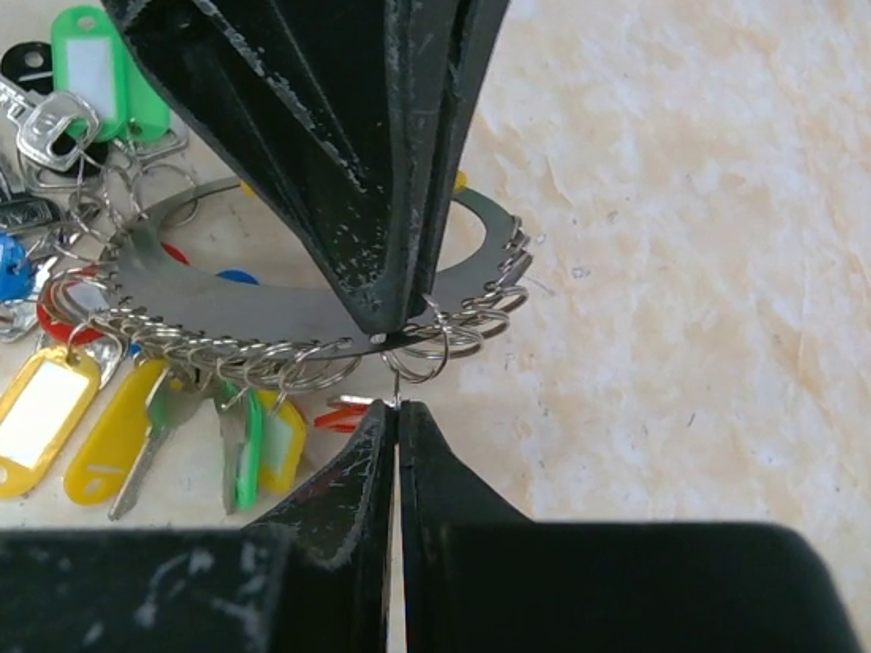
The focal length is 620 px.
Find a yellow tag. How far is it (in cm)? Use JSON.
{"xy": [15, 444], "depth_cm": 18.4}
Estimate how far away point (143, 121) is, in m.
0.214
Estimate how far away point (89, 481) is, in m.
0.187
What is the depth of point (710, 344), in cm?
31.4
